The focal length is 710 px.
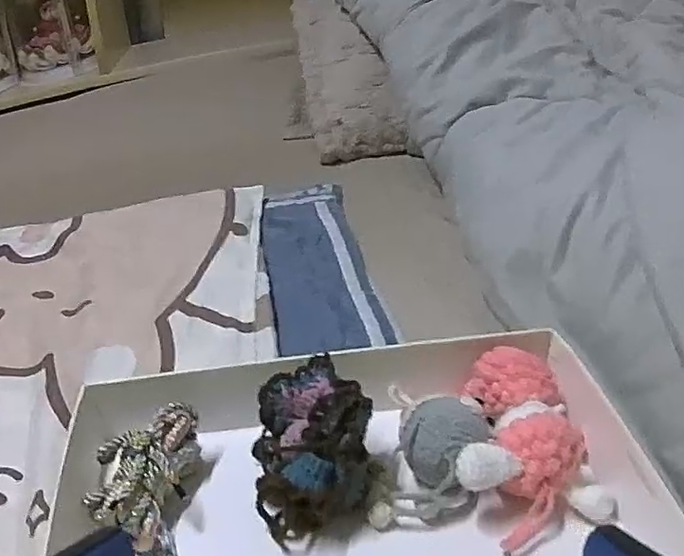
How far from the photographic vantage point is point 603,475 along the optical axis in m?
0.39

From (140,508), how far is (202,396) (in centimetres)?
9.7

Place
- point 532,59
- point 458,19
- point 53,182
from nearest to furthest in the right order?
point 532,59, point 458,19, point 53,182

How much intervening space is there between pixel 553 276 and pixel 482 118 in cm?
22.3

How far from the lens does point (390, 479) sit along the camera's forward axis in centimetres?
40.4

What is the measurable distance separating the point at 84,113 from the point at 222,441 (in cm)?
81.8

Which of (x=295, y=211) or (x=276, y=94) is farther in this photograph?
(x=276, y=94)

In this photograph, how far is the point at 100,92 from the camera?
114.1cm

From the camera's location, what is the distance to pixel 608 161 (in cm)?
51.3

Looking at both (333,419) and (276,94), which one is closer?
(333,419)

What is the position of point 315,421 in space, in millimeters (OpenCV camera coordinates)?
(-14, 75, 366)

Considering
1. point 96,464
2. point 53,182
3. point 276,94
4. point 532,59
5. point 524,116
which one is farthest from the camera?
point 276,94

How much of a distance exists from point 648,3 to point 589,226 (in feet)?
1.16

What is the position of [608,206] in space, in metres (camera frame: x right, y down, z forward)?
(0.190, -0.055, 0.481)

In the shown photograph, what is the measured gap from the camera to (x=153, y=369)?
509 millimetres

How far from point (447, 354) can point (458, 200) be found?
224 mm

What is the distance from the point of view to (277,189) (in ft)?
2.64

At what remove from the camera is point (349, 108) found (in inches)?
33.66

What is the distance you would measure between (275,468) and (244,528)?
0.142ft

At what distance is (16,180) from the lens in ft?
2.94

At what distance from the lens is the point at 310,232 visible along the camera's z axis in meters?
0.66

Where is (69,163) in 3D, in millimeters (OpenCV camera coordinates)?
(-374, -164, 917)
